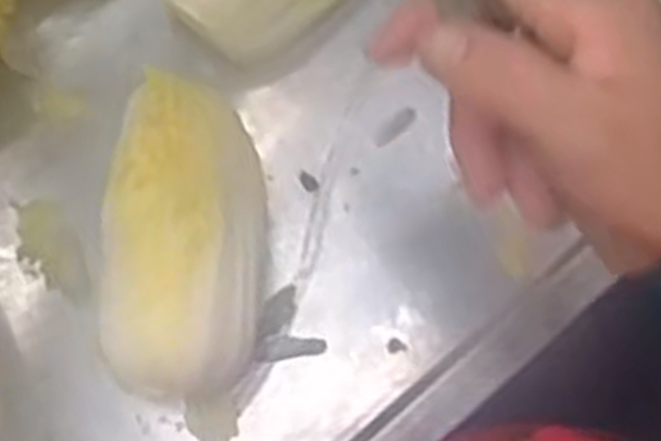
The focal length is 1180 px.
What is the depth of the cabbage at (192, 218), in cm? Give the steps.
Opposite edges: (192, 79), (174, 404)
True size ≈ 14.2 cm
Size in the image = sqrt((192 - 174)^2 + (404 - 79)^2) = 325 px
Distance from the camera = focal length * true size / size in the image = 1180 * 14.2 / 325 = 51.6 cm
